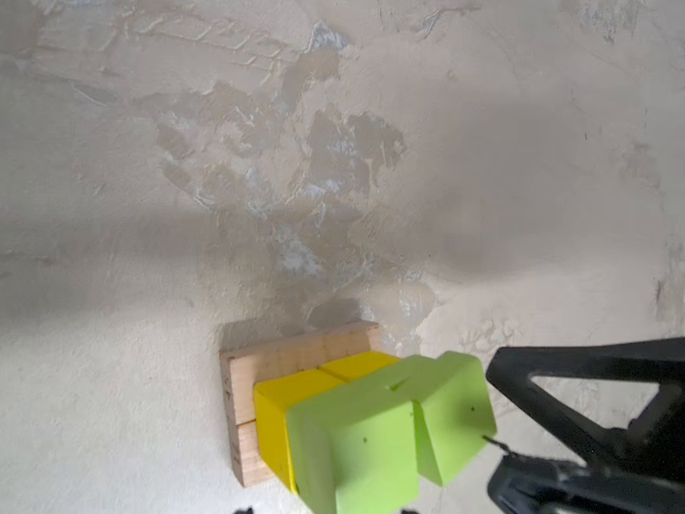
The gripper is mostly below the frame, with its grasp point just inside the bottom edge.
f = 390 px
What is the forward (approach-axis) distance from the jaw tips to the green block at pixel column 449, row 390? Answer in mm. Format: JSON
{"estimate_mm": 37}
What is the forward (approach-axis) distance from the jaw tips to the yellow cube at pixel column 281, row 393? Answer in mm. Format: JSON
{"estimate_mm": 51}
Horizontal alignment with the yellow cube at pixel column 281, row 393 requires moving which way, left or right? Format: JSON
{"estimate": "left"}
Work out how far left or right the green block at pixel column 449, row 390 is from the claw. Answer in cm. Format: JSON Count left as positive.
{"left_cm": -4.1}
